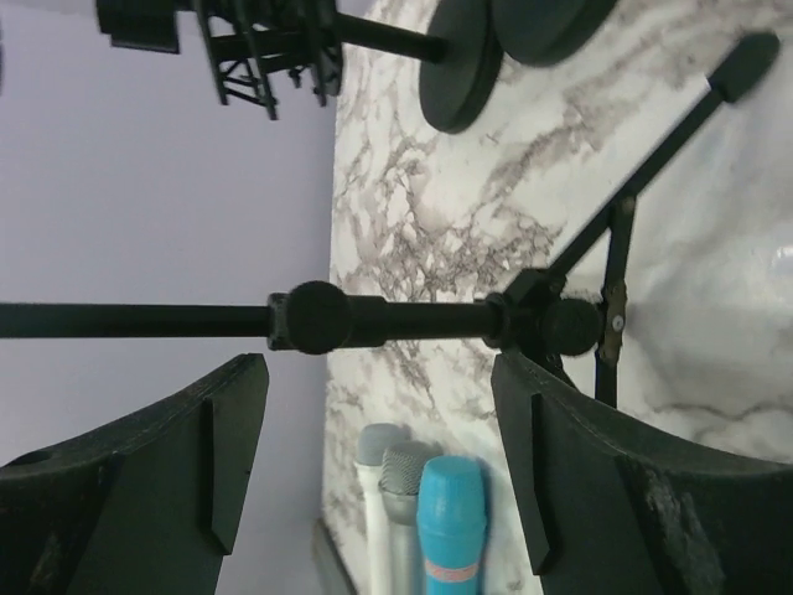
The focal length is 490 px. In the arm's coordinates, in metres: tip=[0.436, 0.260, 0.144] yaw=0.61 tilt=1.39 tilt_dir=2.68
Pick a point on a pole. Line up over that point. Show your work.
Pole: pixel (372, 320)
Spot straight below the gripper: (610, 365)
Error right in the image ≈ -0.009 m
Error up in the image ≈ 0.015 m
Image right, in the arm's axes = (cos(yaw), sin(yaw)) = (cos(0.61), sin(0.61)) = (0.820, 0.573)
Image up, in the arm's axes = (-sin(yaw), cos(yaw)) = (-0.573, 0.820)
Move = error right × image right + error up × image up = -0.009 × (0.820, 0.573) + 0.015 × (-0.573, 0.820) = (-0.016, 0.007) m
New position = tip + move = (0.436, 0.260) + (-0.016, 0.007) = (0.420, 0.267) m
Distance to move = √((-0.016)² + 0.007²) = 0.017 m
Lined up to begin with (within 0.02 m)? 0.017 < 0.02, so yes
